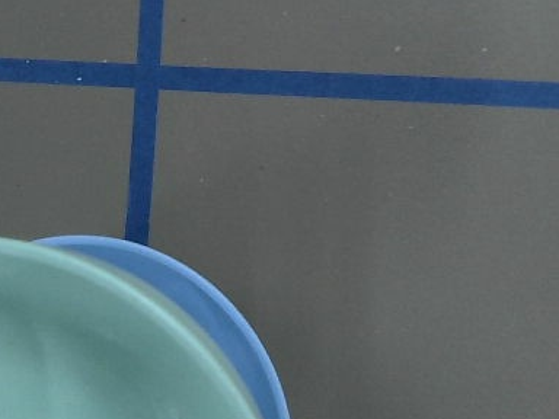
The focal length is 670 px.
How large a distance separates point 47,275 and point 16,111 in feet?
0.402

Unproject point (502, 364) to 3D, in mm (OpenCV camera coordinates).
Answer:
(84, 58, 267)

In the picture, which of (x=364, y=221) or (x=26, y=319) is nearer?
(x=26, y=319)

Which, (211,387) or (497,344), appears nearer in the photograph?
(211,387)

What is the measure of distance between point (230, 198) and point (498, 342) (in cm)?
11.6

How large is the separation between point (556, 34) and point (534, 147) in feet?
0.144

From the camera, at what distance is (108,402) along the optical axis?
0.637 feet

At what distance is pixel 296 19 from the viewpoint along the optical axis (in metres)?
0.265

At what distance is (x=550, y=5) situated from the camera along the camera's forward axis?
0.260 metres

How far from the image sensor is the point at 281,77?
0.266m

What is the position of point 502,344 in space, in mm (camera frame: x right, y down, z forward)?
(84, 51, 267)

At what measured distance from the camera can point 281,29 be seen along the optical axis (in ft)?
0.870

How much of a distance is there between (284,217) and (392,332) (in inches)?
2.38

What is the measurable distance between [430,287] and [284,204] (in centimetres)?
6.4

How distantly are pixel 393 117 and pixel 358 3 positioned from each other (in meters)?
0.047

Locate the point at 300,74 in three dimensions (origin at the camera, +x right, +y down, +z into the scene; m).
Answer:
(0.008, -0.054, 0.266)

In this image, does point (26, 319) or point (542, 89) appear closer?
point (26, 319)

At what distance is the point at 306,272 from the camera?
26.9 centimetres

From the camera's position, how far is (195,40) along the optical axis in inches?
10.52

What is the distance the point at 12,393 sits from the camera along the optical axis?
19.3 centimetres

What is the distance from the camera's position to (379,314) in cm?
26.8
